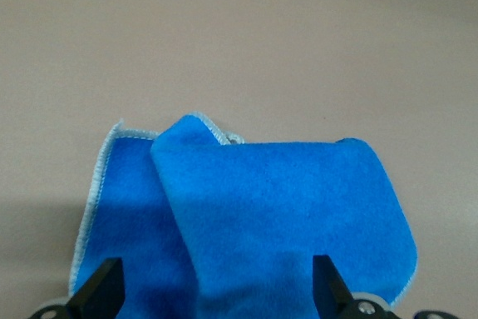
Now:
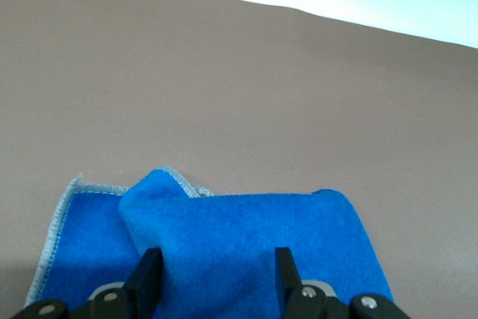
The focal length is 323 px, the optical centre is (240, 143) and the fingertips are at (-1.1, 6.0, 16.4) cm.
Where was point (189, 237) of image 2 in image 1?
[216, 186]
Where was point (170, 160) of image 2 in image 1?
[202, 106]
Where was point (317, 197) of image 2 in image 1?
[342, 146]
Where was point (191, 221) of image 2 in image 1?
[218, 171]
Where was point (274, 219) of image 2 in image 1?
[299, 167]
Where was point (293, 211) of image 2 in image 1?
[317, 159]
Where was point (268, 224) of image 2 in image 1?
[293, 172]
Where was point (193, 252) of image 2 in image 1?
[218, 200]
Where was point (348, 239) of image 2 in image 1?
[372, 186]
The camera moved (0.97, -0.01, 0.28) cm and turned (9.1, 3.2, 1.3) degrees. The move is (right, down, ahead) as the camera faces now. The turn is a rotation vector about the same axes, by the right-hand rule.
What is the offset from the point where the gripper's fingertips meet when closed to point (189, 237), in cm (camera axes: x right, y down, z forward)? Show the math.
In image 1: (216, 186)
Lens distortion: small
With the camera's turn undone = (216, 186) rotated by (-9.1, -3.2, -1.3) degrees = (198, 241)
Parallax in x = 198 - 189 = 9 px, too small to triangulate
Depth ≈ 15.5 cm
Right of the camera = (x - centre x) × depth / focal length = (189 - 240) × 15.5 / 323 = -2.4 cm
Down from the camera = (y - centre y) × depth / focal length = (237 - 143) × 15.5 / 323 = 4.5 cm
From the fingertips = (right, down, depth) - fingertips = (-2.4, 4.5, 15.5) - (-1.1, 6.0, 16.4) = (-1.3, -1.5, -0.9) cm
Between the fingers? maybe
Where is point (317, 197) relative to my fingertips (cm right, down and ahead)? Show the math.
In image 1: (342, 146)
Lens distortion: small
With the camera's turn undone = (342, 146) rotated by (-9.1, -3.2, -1.3) degrees = (324, 195)
Parallax in x = 324 - 317 = 7 px, too small to triangulate
Depth ≈ 19.8 cm
Right of the camera = (x - centre x) × depth / focal length = (317 - 240) × 19.8 / 323 = 4.7 cm
Down from the camera = (y - centre y) × depth / focal length = (197 - 143) × 19.8 / 323 = 3.3 cm
From the fingertips = (right, down, depth) - fingertips = (4.7, 3.3, 19.8) - (-1.1, 6.0, 16.4) = (5.8, -2.7, 3.4) cm
Between the fingers? no
